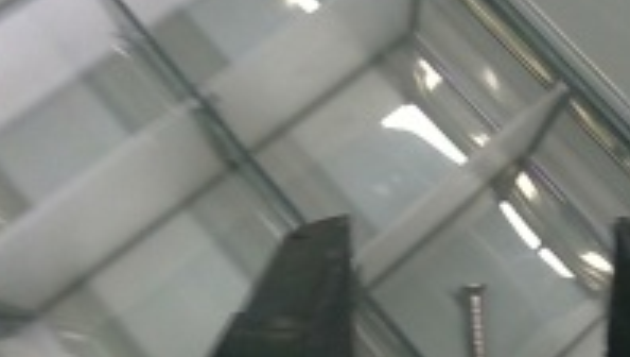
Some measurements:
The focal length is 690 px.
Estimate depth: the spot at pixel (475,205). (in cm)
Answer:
roughly 18 centimetres
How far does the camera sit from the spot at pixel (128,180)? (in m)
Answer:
roughly 0.16 metres
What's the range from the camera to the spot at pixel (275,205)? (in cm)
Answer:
roughly 18 centimetres
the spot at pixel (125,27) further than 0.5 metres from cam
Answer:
no
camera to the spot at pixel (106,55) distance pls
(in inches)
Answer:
roughly 8 inches
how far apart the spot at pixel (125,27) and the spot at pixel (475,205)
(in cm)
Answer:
roughly 11 centimetres
